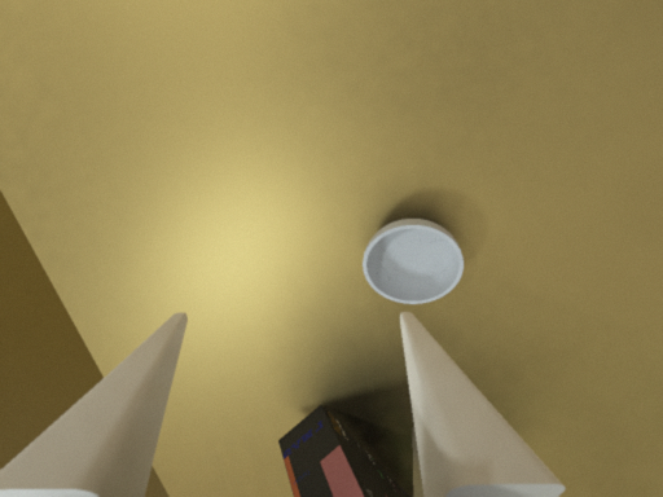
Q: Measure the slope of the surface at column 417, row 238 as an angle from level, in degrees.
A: 0 deg
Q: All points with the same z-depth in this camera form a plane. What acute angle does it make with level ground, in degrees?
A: 36 deg
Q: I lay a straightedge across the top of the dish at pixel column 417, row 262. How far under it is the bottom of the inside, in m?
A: 0.014 m
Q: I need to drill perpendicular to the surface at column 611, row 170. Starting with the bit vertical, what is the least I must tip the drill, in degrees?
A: 0 deg
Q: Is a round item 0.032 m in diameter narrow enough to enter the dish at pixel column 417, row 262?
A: Yep
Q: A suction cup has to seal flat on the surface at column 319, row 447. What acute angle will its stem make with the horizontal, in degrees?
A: 0 deg
